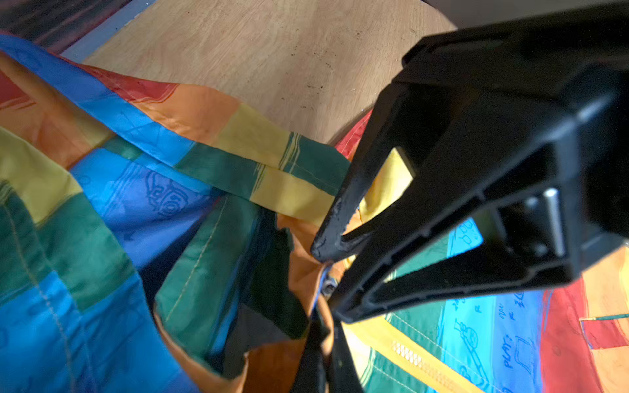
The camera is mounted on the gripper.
What's nearer the camera in this picture, the surface at [381, 104] or the surface at [454, 323]? Answer in a sentence. -> Of the two, the surface at [381, 104] and the surface at [454, 323], the one nearest the camera is the surface at [381, 104].
Given the surface at [329, 129] and the surface at [556, 196], return the one closer to the camera. Answer in a sentence. -> Looking at the surface at [329, 129] and the surface at [556, 196], the camera sits closer to the surface at [556, 196].
Compute the depth of the surface at [202, 163] in camera coordinates. Answer in a sentence. -> The camera is separated from the surface at [202, 163] by 5.9 inches.
The surface at [442, 371] closer than 4.1 inches to the lens? Return a boolean. -> false
Report the depth value at the surface at [89, 60]. Answer in a sentence. -> In this image, the depth of the surface at [89, 60] is roughly 7.3 inches.
How far does the surface at [556, 196] sit from the surface at [454, 323]? Answer in a sentence. -> As the crow flies, the surface at [454, 323] to the surface at [556, 196] is 6.5 inches.
